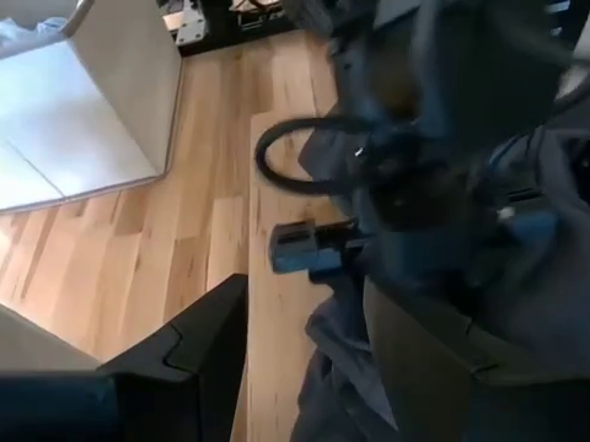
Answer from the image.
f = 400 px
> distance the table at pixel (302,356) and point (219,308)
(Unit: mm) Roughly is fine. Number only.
287
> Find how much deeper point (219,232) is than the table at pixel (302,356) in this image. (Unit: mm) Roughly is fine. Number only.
105
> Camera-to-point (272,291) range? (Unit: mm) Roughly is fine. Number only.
391
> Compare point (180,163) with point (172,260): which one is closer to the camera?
point (172,260)
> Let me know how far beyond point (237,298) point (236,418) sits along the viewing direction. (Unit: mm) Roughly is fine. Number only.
240
